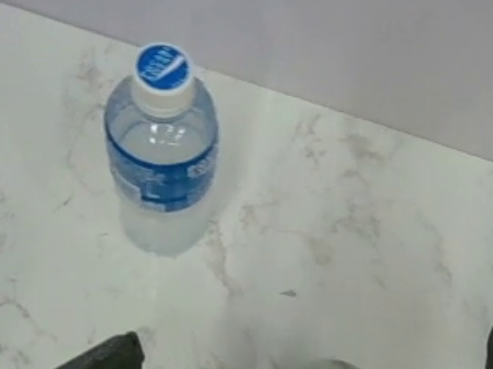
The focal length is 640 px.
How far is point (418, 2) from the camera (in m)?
0.419
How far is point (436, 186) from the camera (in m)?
0.556
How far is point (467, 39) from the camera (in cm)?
44.2
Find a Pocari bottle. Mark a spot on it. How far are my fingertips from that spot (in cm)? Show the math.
Where the fingertips would meet: at (311, 348), depth ~ 14.9 cm
Pocari bottle: at (158, 119), depth ~ 31.5 cm
Ahead = object depth - fingertip depth = 31.5 - 14.9 = 16.6 cm
Right of the fingertips ~ -7.7 cm
Down from the fingertips ~ -9.3 cm
Straight-line distance = sqrt(ahead**2 + right**2 + down**2) = sqrt(16.6**2 + (-7.7)**2 + (-9.3)**2) = 20.5 cm
